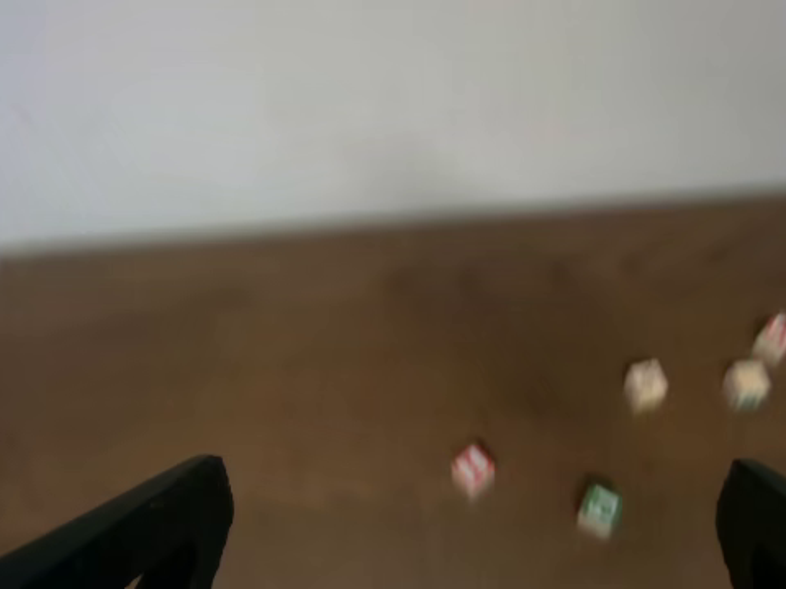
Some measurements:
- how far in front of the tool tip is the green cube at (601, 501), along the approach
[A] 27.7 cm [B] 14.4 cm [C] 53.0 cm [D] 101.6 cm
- [A] 27.7 cm
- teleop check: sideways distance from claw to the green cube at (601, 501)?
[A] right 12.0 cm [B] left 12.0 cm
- [A] right 12.0 cm
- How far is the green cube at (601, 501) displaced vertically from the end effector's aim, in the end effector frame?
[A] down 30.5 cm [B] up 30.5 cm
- [A] down 30.5 cm
